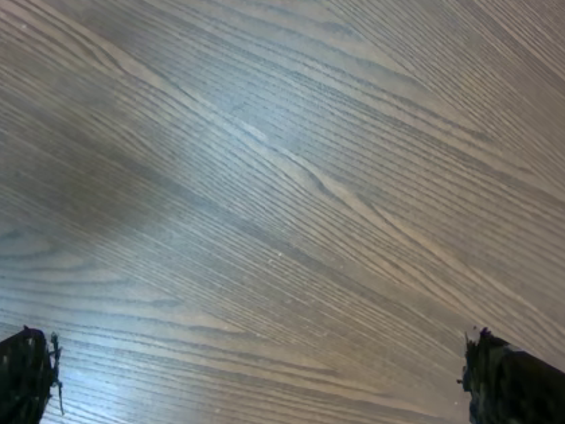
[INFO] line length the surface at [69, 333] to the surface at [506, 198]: 44.5 cm
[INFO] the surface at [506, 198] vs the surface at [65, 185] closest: The surface at [65, 185]
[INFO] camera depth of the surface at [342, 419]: 46.2 cm
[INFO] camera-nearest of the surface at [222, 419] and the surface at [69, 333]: The surface at [69, 333]
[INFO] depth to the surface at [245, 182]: 38.1 cm
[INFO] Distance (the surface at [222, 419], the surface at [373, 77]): 35.1 cm
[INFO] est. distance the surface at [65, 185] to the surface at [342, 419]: 35.6 cm
